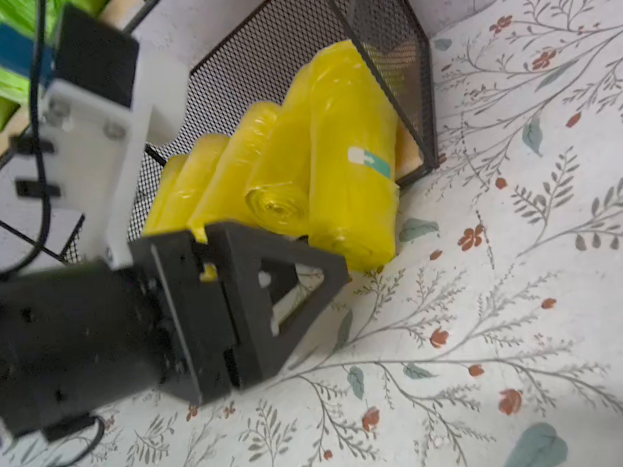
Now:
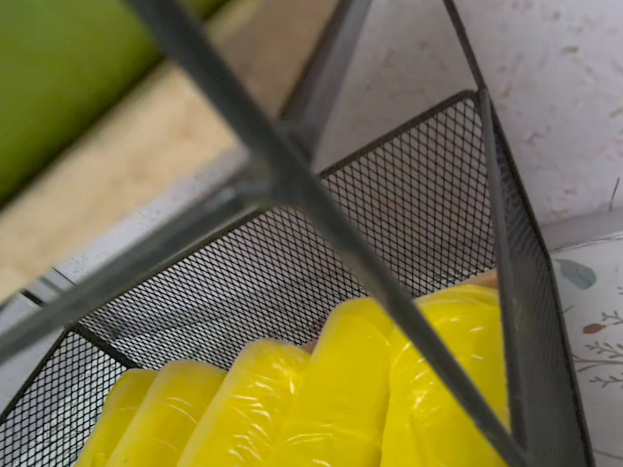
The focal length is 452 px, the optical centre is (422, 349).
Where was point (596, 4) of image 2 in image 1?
out of view
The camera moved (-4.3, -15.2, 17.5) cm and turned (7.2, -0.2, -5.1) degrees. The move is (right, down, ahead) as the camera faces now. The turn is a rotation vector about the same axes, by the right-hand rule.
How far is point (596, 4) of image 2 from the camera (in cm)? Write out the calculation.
Same point in image 1: out of view, so can't triangulate
Estimated depth ≈ 21.2 cm
